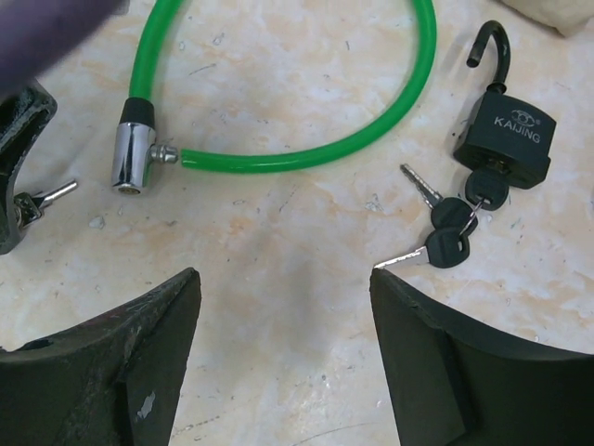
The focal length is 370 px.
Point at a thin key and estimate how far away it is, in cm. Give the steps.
Location: (432, 197)
Opposite edges: (400, 166), (437, 203)
Apparent span = sqrt((437 - 400)^2 + (203 - 166)^2) = 52 px
True span: about 3.5 cm
Distance from the camera = focal length * true span / apparent span = 370 * 3.5 / 52 = 24.9 cm
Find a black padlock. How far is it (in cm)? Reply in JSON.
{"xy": [506, 138], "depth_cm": 23.0}
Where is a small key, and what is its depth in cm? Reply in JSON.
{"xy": [446, 248], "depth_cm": 23.0}
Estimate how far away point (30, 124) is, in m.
0.14
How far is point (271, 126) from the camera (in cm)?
24.2
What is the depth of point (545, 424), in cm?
5.4
